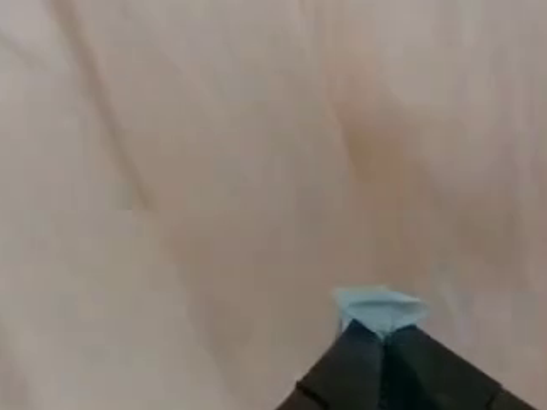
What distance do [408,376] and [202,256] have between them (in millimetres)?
70

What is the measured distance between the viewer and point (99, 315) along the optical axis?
5.62 inches

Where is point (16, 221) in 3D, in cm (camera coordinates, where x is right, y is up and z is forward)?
(-6.3, -0.4, 14.0)

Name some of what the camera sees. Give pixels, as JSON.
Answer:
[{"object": "sachet", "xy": [376, 299]}]

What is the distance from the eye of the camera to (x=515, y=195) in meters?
0.127

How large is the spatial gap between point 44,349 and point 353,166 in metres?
0.093

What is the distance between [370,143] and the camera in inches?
5.06

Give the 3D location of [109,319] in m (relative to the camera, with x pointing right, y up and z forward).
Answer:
(-0.042, -0.029, 0.143)

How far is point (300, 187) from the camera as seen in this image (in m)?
0.132

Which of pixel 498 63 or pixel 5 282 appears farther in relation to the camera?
pixel 5 282

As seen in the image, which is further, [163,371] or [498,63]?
[163,371]

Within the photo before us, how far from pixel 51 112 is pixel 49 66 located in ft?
0.033

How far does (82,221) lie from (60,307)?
2.4cm

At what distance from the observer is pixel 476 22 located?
122 mm

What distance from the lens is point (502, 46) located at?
12.2cm

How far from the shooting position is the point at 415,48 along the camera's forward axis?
12.4cm

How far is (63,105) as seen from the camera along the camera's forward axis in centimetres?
13.4
